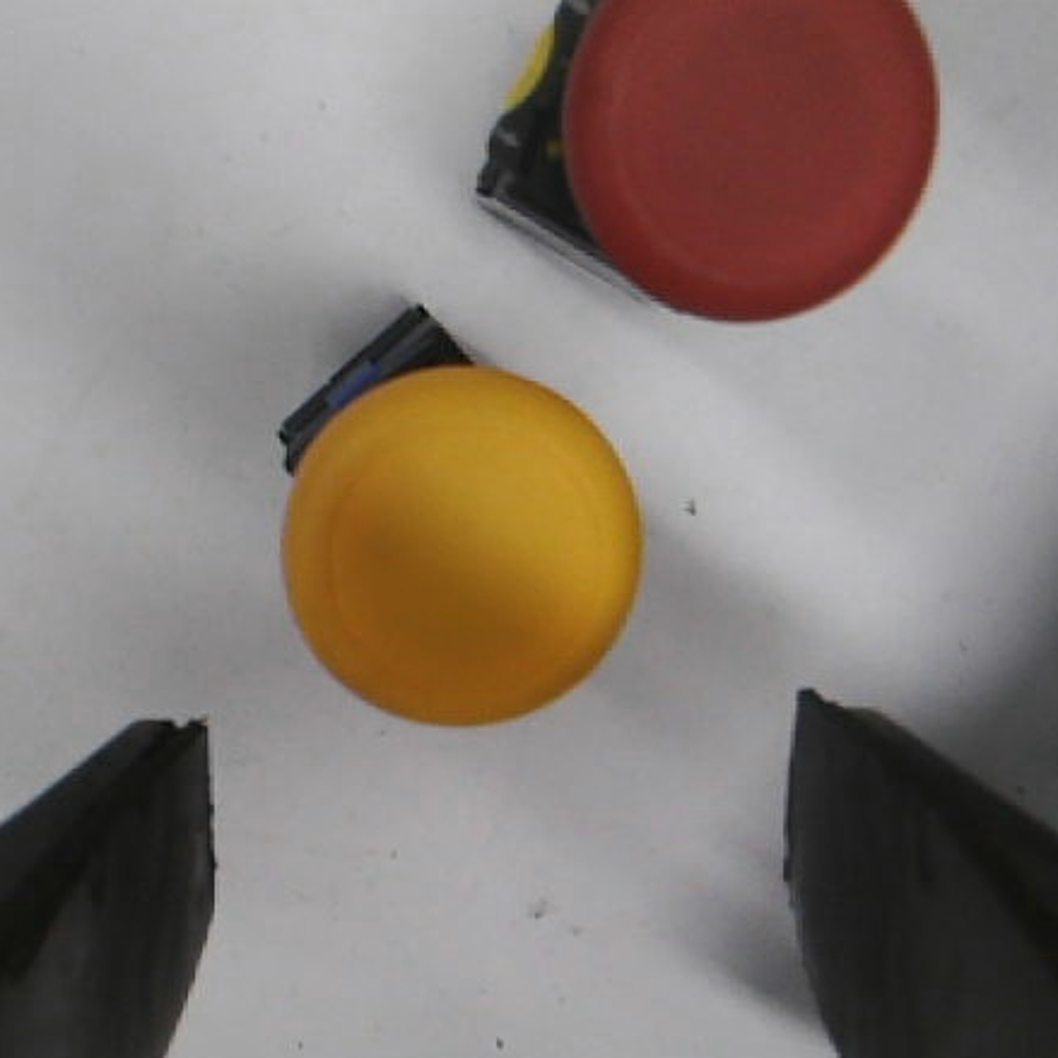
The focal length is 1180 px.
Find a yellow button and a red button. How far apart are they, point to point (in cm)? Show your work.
Yellow button: at (463, 545), depth ≈ 12.4 cm
Red button: at (748, 145), depth ≈ 11.9 cm
Gap in the image plane ≈ 4.9 cm
Depth gap = 12.4 - 11.9 = 0.5 cm
Total distance = √(gap in the image plane² + depth gap²) = √(4.9² + 0.5²) = 4.9 cm
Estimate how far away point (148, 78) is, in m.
0.182
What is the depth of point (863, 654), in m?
0.214
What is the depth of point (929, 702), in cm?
21.8
